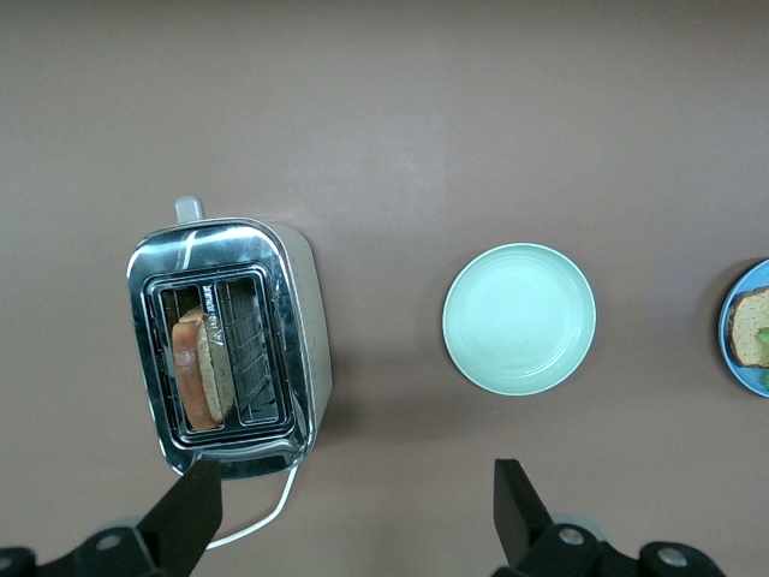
Width-wise, the pale mint-green plate at <519, 311> comes in at 0.20 m.
Of the pale mint-green plate at <519, 311> and the toaster at <244, 269>, the one nearer the lens is the toaster.
The range from the camera to the slice at <749, 319> is 0.61 m.
The blue plate at <749, 281> is at a depth of 0.60 m.
